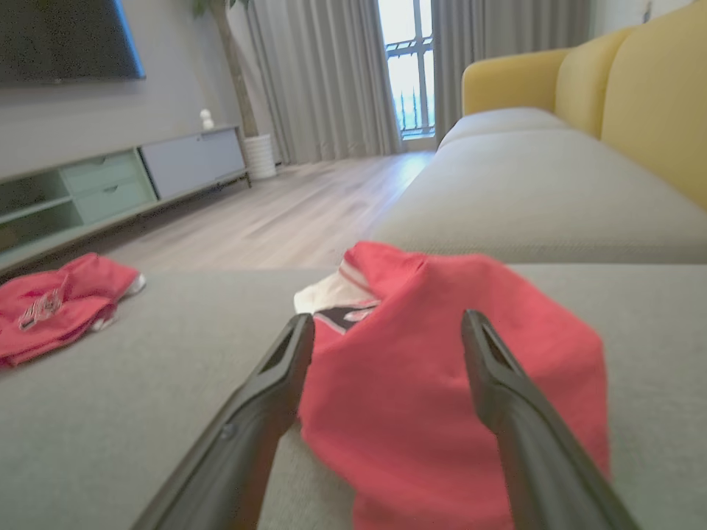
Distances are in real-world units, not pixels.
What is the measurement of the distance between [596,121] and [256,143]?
2.669 metres

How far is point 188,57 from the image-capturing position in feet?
10.019

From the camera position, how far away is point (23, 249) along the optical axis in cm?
174.0

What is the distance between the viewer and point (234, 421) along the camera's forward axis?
7.1cm

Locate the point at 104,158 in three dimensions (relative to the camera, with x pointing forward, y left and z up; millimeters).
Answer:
(2054, 1322, 562)

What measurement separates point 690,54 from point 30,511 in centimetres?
110.7

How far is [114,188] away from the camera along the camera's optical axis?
6.914 ft

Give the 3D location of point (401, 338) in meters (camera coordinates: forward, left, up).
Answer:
(0.147, -0.020, -0.030)

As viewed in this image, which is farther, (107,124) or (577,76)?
(107,124)

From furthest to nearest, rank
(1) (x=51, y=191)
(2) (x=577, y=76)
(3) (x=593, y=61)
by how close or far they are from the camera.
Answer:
1. (1) (x=51, y=191)
2. (2) (x=577, y=76)
3. (3) (x=593, y=61)

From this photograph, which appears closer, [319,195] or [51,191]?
[51,191]

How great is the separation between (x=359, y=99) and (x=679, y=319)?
374.1cm

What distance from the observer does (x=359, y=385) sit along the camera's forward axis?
0.144 metres

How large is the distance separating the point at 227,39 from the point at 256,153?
884mm

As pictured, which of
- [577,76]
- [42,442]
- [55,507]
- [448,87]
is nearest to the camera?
[55,507]

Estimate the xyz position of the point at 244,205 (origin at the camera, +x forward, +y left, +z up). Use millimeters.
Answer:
(2644, 758, 414)

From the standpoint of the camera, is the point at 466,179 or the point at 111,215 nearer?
the point at 466,179

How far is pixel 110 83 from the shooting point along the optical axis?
96.98 inches

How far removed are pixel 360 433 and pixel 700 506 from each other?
0.151m

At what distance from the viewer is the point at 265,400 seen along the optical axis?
0.249 feet

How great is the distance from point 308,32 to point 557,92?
2.401 m

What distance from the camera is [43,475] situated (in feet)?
0.727

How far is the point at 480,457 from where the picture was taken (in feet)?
0.452
